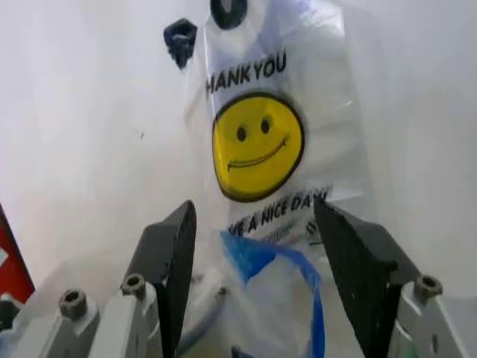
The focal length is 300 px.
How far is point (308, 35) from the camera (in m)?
0.387
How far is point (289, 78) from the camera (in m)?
0.425
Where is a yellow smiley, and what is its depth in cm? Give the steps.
Pixel: (258, 134)
Edge pixels: (213, 149), (303, 144)
Span in pixels = √((303 − 213)² + (149 − 144)²) = 90 px
Real span ≈ 14.0 cm
Distance = focal length × real span / span in pixels = 300 × 14.0 / 90 = 46.7 cm
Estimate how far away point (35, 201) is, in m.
0.760
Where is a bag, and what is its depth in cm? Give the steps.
Pixel: (273, 114)
Edge pixels: (189, 131), (357, 107)
Span in pixels = √((357 − 189)² + (131 − 107)²) = 170 px
Real span ≈ 26.2 cm
Distance = focal length × real span / span in pixels = 300 × 26.2 / 170 = 46.2 cm
